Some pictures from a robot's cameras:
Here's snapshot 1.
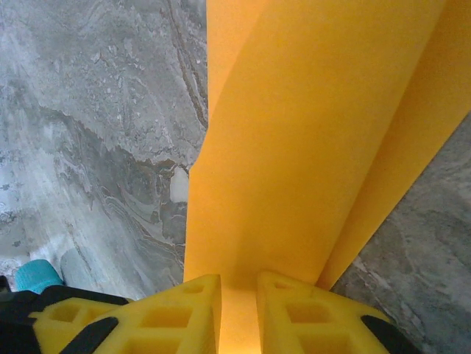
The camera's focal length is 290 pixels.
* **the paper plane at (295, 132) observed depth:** 7.3 centimeters.
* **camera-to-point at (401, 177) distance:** 6.2 centimeters.
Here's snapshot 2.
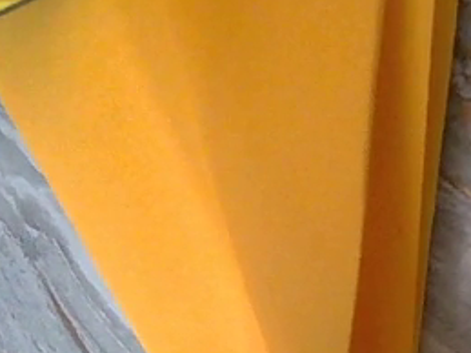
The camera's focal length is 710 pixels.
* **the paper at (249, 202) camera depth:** 8.7 centimeters.
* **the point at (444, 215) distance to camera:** 7.1 centimeters.
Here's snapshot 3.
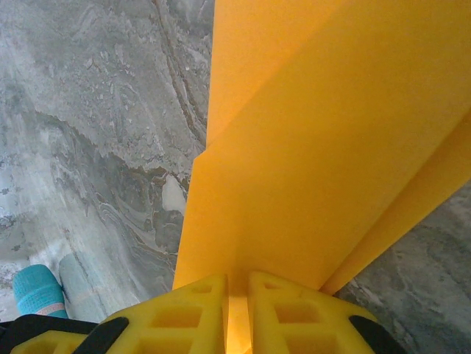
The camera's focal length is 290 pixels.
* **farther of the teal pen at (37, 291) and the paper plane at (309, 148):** The teal pen.
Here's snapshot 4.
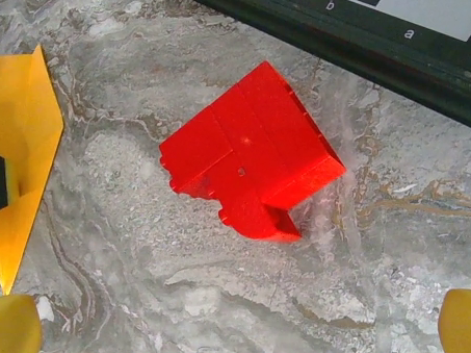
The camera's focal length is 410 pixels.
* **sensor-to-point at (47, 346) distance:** 28.2 centimeters.
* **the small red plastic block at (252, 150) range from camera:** 19.8 centimeters.
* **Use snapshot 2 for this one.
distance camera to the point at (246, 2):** 7.8 centimeters.
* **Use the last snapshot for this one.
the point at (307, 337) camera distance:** 20.0 centimeters.
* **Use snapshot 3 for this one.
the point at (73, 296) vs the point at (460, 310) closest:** The point at (460, 310).
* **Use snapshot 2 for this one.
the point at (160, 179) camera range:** 10.0 centimeters.
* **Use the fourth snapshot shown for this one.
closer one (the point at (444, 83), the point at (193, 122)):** The point at (444, 83).
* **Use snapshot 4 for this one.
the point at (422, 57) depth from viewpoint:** 15.9 centimeters.
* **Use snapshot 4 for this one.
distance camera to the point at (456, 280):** 17.4 centimeters.
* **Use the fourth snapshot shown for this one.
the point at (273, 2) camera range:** 20.0 centimeters.
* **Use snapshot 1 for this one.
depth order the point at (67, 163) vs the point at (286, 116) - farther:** The point at (67, 163).
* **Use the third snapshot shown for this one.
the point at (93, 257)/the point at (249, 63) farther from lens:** The point at (93, 257).
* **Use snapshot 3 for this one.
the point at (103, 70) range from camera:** 15.5 centimeters.
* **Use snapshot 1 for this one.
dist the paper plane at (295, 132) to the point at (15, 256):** 67.6 centimeters.
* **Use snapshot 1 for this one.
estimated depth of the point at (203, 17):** 9.9 centimeters.
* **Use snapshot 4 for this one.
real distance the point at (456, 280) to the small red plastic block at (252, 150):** 10.7 centimeters.
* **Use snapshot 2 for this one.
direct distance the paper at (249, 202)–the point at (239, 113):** 1.1 centimeters.
